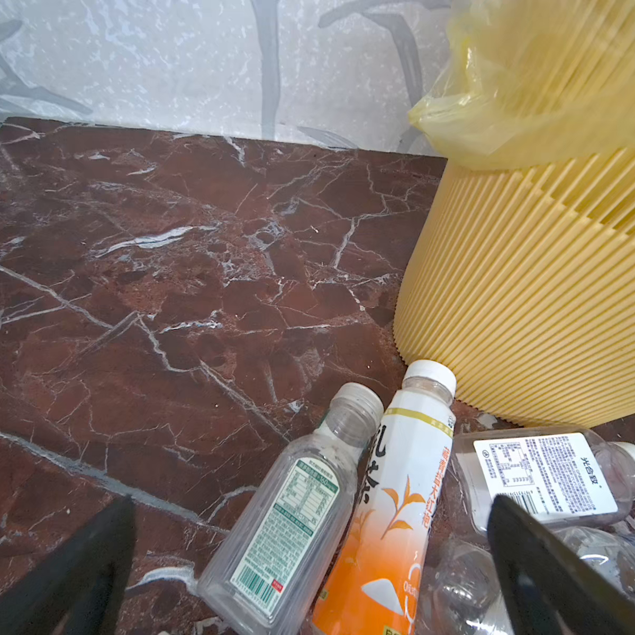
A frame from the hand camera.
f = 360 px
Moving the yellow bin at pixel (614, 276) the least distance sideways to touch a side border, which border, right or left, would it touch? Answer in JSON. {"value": "right"}
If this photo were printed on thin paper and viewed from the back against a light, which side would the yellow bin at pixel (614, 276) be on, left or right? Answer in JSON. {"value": "left"}
